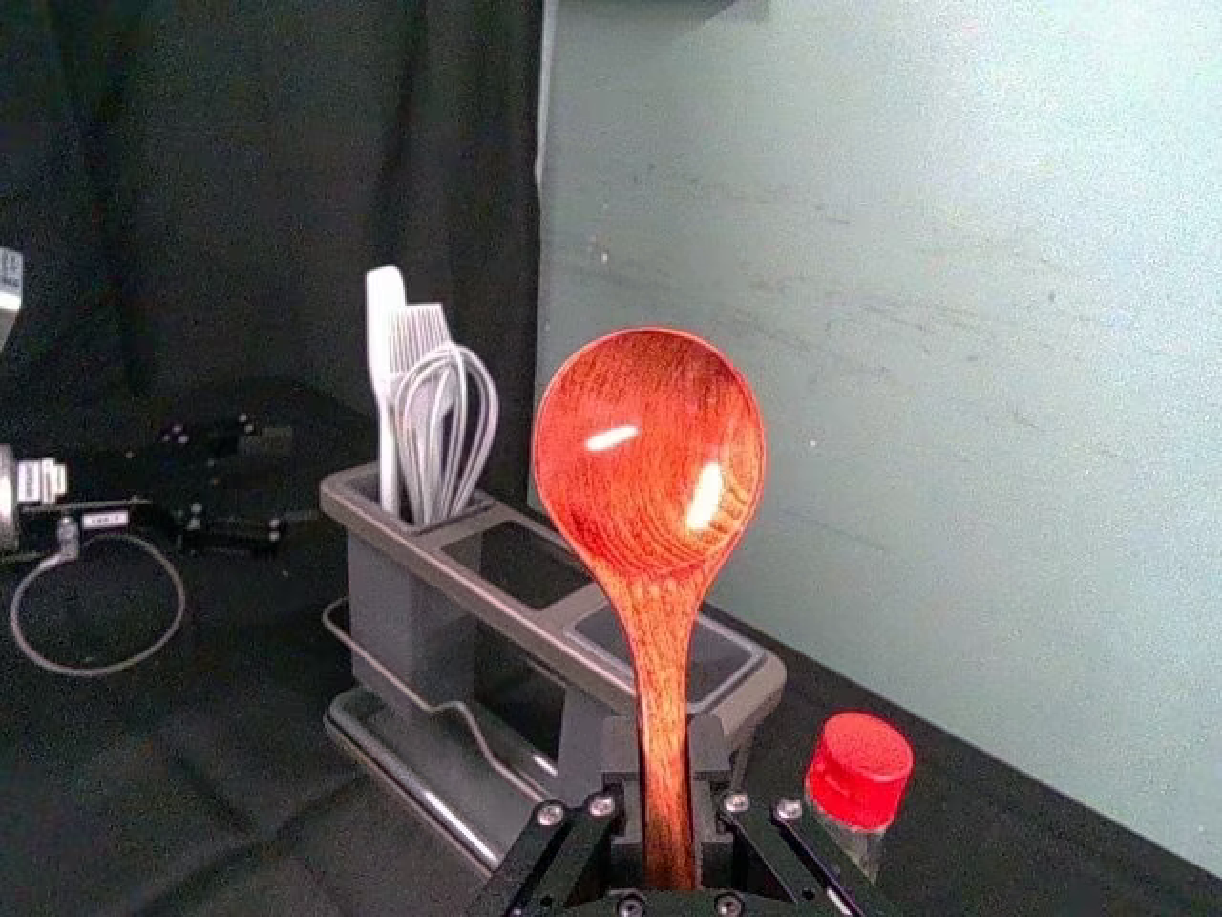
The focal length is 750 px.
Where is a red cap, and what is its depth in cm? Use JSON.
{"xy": [860, 772], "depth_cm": 23.2}
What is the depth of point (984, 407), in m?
0.720
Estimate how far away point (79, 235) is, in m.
0.737
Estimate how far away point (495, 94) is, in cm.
90.4
